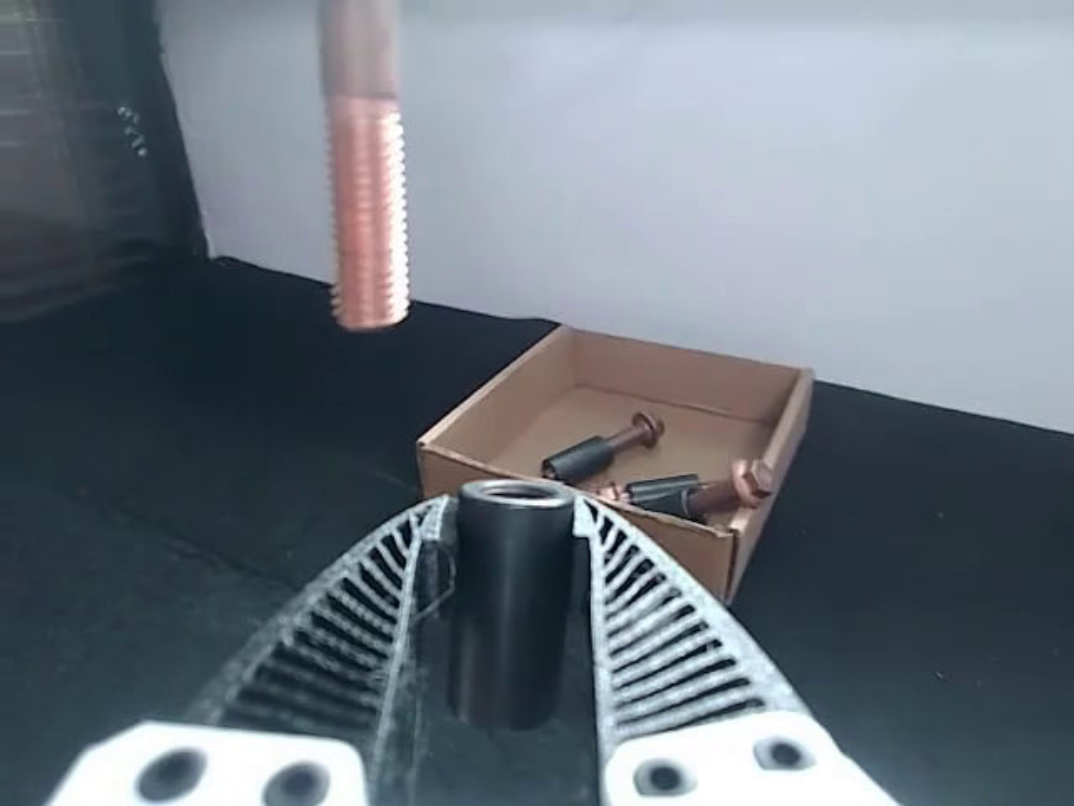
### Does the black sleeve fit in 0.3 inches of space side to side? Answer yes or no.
No.

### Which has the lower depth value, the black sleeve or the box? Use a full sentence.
Between the black sleeve and the box, the one more in the foreground is the black sleeve.

